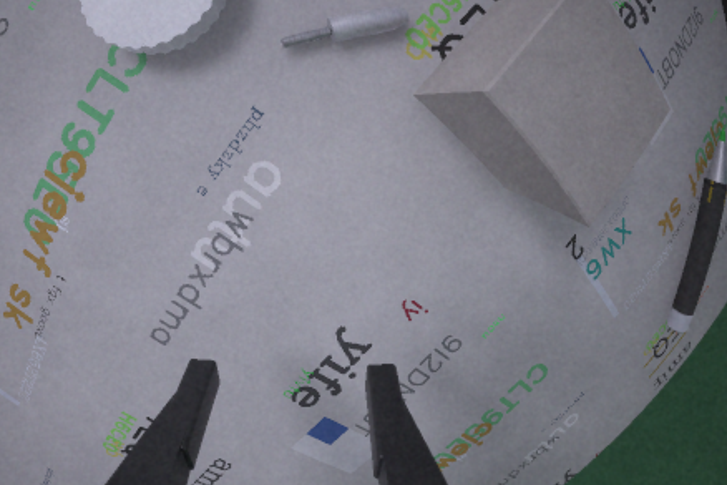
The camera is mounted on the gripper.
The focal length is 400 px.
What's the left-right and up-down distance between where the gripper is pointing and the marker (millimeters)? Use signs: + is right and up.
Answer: [248, 24]
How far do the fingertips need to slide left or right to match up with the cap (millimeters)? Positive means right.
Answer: -46
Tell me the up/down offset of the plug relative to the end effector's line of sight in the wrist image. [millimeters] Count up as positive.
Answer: 103
